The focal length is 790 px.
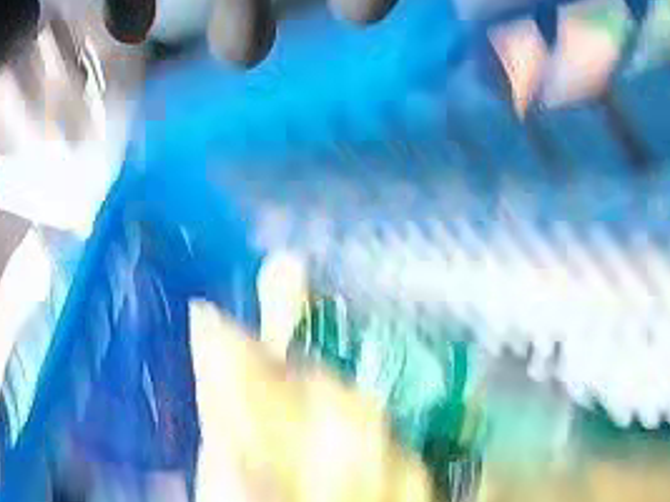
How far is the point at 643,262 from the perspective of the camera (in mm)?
215

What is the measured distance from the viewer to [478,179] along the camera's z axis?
0.226 m

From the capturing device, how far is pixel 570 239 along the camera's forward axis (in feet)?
0.730

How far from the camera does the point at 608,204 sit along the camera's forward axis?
21.4 cm

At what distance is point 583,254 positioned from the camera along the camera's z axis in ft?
0.726
